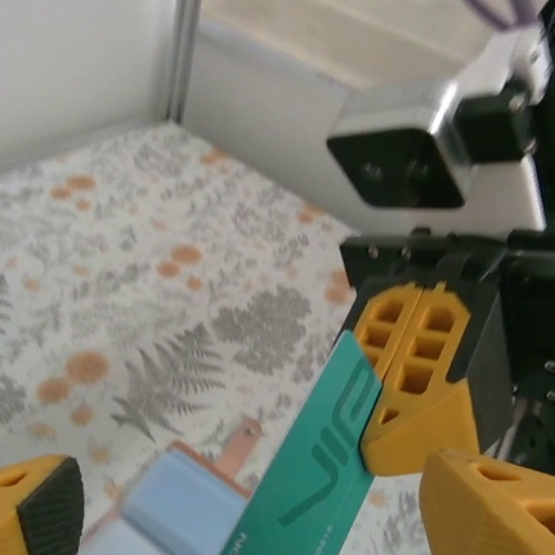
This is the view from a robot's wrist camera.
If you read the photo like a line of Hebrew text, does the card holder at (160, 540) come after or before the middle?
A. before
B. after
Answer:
B
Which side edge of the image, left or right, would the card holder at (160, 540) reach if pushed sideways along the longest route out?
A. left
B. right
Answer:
B
